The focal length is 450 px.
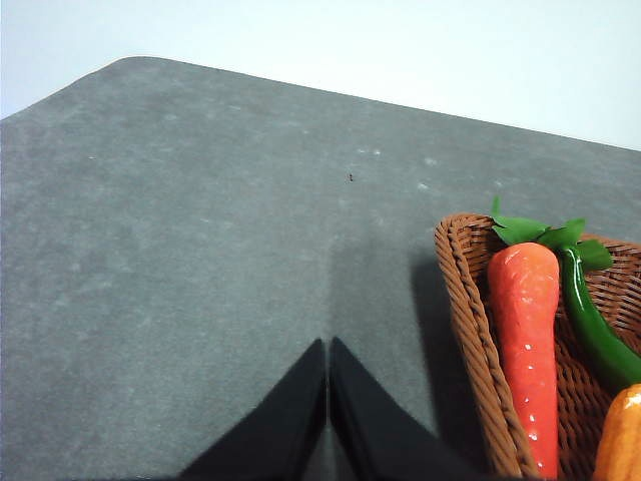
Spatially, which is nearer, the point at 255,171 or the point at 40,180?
the point at 40,180

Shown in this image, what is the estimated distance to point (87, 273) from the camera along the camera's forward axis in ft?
0.985

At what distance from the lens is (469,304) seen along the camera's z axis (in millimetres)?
237

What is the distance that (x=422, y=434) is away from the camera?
7.9cm

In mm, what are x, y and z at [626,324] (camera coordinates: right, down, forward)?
(213, 61, 333)

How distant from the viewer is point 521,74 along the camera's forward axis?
69.7cm

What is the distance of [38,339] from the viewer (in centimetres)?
25.1

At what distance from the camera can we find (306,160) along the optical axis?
0.498 metres

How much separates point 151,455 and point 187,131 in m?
0.373

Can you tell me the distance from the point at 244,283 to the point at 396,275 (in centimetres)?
11.8

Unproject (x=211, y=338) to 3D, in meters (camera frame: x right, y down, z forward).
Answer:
(-0.073, 0.059, 0.274)

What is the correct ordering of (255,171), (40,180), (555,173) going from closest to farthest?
(40,180) → (255,171) → (555,173)

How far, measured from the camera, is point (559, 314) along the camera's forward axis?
1.006 feet

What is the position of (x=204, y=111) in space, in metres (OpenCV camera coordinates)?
(-0.158, -0.157, 0.560)

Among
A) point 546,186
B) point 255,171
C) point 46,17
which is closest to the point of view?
point 255,171

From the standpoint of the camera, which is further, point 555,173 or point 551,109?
point 551,109

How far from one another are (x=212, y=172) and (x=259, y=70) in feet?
1.093

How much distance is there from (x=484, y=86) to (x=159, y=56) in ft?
1.648

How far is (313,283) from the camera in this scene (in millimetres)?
332

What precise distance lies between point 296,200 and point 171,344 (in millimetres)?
197

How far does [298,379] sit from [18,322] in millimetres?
232

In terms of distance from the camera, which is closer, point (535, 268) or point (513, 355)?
point (513, 355)

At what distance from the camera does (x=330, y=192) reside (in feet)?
1.472
